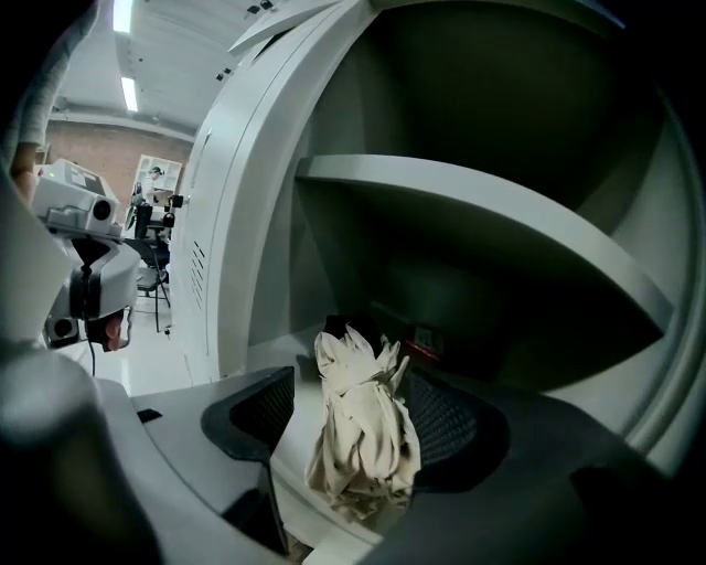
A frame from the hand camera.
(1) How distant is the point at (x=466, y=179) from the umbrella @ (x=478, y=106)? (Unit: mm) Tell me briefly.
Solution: I don't see any umbrella in this image.
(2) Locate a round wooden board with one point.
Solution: There isn't a round wooden board in this view.
